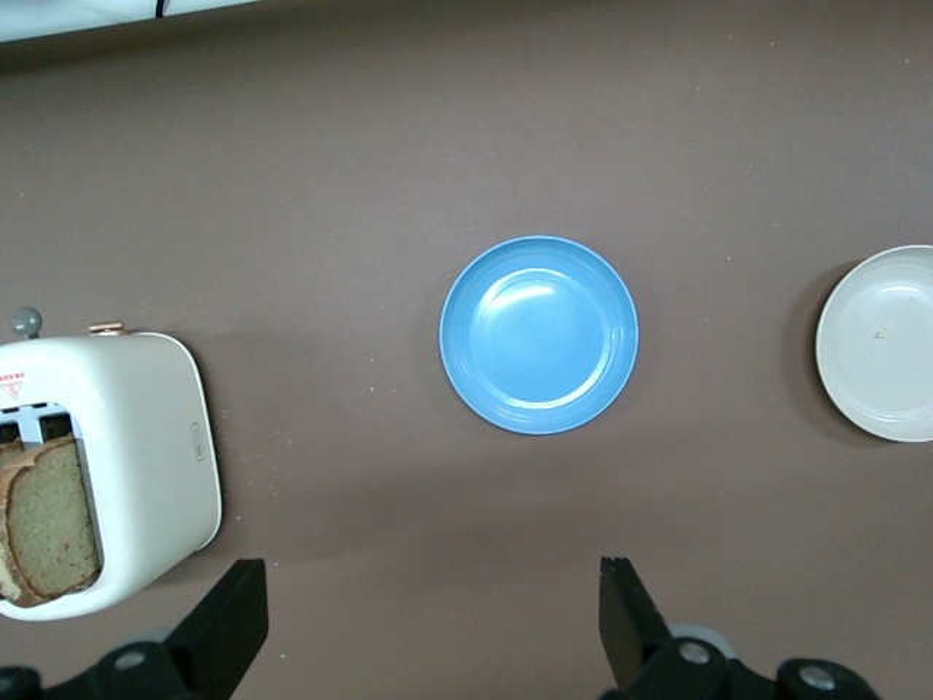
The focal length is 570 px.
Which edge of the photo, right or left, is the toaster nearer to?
Left.

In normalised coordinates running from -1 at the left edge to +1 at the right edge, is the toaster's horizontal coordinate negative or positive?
Negative.

